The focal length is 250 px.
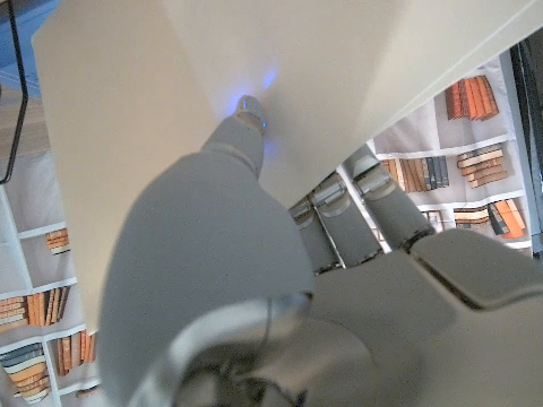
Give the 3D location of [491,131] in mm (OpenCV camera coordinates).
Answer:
(665, -199, 704)

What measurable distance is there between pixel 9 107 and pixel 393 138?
0.918 meters

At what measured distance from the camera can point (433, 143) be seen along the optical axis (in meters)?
0.738

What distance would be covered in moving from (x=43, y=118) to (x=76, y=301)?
499mm

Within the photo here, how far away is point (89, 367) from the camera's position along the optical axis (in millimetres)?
821

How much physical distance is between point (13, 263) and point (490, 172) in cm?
145.0

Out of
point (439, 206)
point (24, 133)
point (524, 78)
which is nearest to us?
point (24, 133)

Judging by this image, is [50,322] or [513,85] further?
[513,85]

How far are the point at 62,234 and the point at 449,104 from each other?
47.38 inches

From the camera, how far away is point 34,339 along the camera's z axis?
0.827 metres

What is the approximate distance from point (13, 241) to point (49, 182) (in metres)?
0.195

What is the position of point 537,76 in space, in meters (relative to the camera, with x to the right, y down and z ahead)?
(1.509, -0.662, 1.304)

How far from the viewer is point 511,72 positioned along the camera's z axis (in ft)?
4.513

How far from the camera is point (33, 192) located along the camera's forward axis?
0.809 meters

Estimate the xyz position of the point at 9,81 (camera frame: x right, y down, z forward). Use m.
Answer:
(-0.400, -0.172, 0.433)

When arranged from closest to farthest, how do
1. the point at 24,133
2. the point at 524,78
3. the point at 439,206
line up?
the point at 24,133 → the point at 439,206 → the point at 524,78

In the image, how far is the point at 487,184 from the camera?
70.5 centimetres

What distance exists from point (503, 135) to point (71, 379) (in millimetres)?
1485

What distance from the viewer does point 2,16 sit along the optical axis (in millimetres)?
329

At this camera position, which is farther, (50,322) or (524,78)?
(524,78)

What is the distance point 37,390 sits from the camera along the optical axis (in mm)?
825

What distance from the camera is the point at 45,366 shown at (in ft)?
2.727

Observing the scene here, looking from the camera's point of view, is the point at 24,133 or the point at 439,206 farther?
the point at 439,206
